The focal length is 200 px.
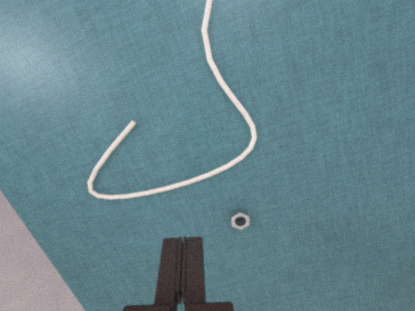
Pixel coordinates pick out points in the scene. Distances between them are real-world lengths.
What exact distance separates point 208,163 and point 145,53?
0.120 meters

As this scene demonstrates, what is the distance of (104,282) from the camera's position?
255 mm

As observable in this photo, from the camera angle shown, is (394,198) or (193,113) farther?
(394,198)

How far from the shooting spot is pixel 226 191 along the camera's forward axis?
0.727 ft

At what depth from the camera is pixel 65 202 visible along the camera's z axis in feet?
0.736

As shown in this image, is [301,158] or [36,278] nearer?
[301,158]

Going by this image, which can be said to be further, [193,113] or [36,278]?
[36,278]

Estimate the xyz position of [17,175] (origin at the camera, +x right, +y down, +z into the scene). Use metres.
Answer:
(-0.217, 0.022, 0.215)

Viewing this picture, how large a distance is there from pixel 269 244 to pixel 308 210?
61mm

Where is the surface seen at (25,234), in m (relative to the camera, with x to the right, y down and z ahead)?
(-0.461, 0.201, 0.472)

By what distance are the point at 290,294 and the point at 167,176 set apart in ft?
0.736

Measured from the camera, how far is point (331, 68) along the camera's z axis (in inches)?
7.52

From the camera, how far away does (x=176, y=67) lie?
0.621ft

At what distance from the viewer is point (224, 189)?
22.1cm

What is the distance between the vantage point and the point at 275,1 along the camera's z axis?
178mm

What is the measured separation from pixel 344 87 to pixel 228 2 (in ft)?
0.421

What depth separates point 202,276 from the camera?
0.096 m
